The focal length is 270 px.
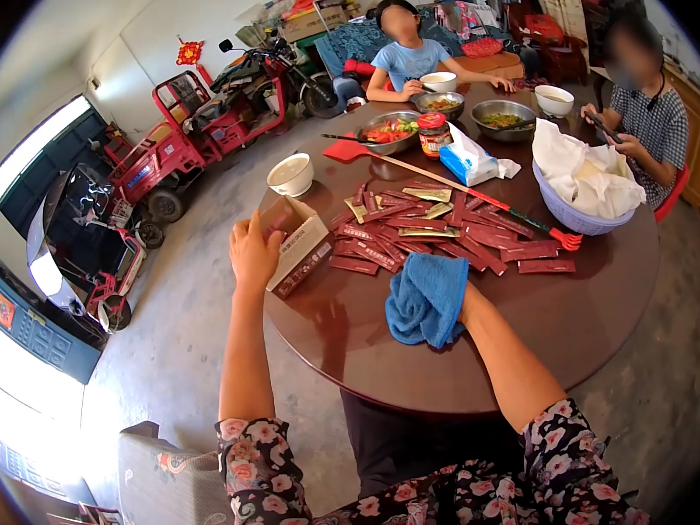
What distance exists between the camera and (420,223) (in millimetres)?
495

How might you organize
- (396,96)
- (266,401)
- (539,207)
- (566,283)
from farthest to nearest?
(396,96) > (539,207) > (566,283) > (266,401)

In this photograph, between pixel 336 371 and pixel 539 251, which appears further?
pixel 336 371

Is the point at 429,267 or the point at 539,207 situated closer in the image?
the point at 429,267

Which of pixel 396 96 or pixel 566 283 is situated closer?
pixel 566 283

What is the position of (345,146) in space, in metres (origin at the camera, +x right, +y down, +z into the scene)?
(-0.015, -0.374, 0.809)

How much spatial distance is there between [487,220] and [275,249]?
1.277ft

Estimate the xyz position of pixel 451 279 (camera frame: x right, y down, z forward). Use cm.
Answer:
(13.9, 2.3, 34.8)

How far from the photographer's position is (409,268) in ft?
1.26

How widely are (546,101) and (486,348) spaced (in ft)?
2.57

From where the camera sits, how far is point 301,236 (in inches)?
19.73

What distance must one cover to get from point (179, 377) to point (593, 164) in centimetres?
218.4

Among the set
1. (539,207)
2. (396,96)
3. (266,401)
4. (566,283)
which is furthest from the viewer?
(396,96)

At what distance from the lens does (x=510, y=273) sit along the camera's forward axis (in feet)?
1.31

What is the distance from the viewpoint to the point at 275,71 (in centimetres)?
216.2

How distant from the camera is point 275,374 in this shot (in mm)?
1162

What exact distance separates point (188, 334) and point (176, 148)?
1.94 metres

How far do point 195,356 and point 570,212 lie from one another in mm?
1894

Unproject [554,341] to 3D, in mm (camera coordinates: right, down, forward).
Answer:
(345, 132, 339)

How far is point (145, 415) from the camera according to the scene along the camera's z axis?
4.937 feet

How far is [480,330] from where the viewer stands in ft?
1.08

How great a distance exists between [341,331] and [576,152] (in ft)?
2.09

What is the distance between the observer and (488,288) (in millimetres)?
423
